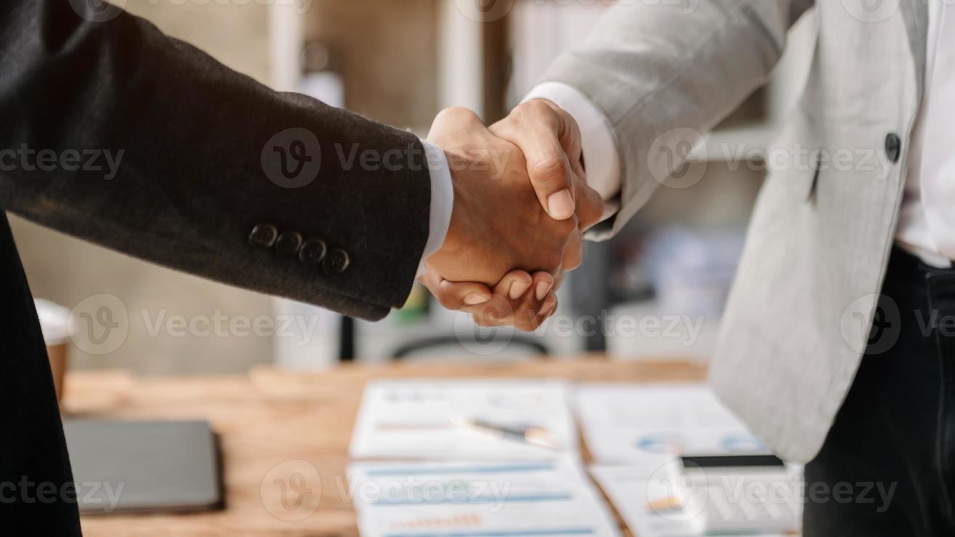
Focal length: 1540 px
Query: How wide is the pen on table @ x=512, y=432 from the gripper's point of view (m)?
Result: Approximately 0.01 m.
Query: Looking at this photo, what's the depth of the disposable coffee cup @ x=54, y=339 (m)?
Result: Approximately 1.47 m.
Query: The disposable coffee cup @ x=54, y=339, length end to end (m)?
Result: Approximately 0.09 m.
